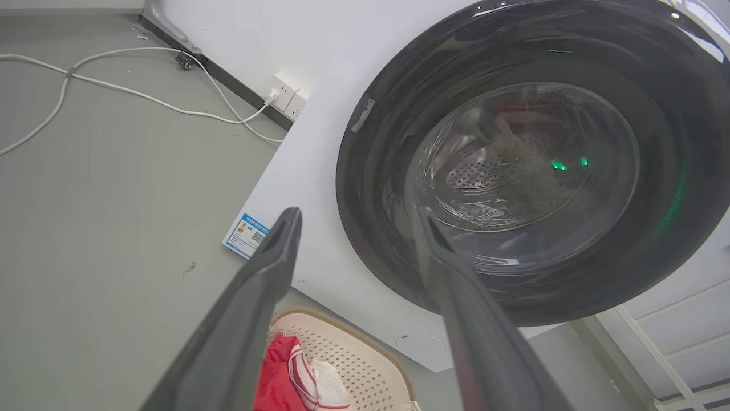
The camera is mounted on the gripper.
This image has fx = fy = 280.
the surface at (559, 181) z-depth: 42.3 cm.
estimated depth of the surface at (647, 214): 36.4 cm.
d_depth(the surface at (259, 109), the surface at (55, 231)): 57.6 cm.
